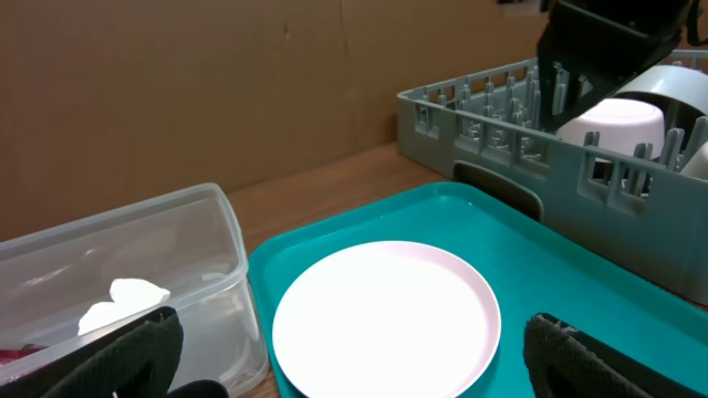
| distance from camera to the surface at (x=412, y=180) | 0.550 metres |
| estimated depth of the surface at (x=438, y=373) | 0.261 metres |
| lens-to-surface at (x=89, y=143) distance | 0.493 metres |
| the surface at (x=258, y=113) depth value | 0.572 metres |
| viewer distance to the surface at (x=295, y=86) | 0.581 metres |
